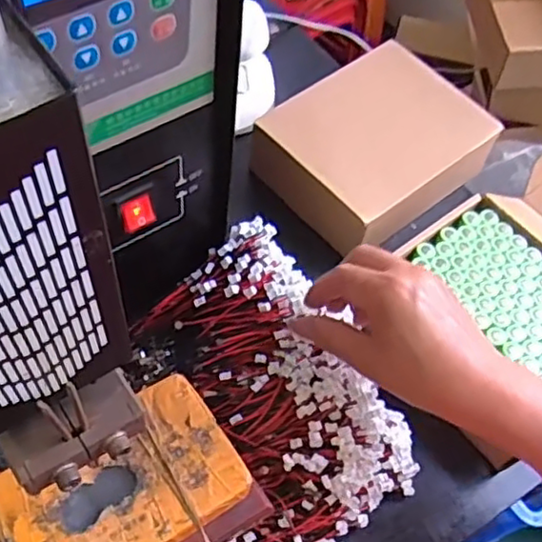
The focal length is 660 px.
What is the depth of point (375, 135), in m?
0.515
